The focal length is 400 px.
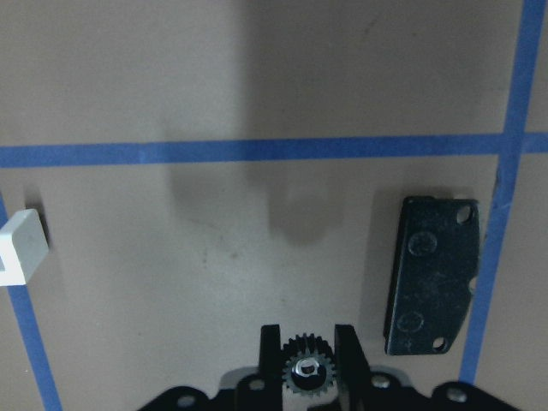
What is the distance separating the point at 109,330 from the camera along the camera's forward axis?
20.8cm

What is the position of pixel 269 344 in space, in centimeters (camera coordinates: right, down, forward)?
(-0.2, 4.8, 14.0)

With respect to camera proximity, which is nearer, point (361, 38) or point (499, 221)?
point (361, 38)

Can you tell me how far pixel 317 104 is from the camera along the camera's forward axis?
172 millimetres

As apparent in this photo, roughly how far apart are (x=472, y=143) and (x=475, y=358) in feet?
0.42

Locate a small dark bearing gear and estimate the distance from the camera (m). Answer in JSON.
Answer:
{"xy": [307, 371], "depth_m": 0.151}

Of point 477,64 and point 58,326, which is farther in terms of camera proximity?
point 58,326

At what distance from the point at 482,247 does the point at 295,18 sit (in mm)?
143

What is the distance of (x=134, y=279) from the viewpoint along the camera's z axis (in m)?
0.20

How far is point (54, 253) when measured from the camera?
19.1cm

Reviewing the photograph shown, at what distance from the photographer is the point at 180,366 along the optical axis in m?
0.22

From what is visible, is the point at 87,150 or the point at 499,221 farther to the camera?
the point at 499,221

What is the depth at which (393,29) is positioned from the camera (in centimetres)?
16.4

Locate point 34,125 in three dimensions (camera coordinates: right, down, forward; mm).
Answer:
(-103, -35, 169)

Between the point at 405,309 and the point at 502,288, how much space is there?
5.7 centimetres

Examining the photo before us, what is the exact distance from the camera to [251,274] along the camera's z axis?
201 mm

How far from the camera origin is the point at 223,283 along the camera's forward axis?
20.2 cm

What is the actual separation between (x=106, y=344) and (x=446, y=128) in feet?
0.66
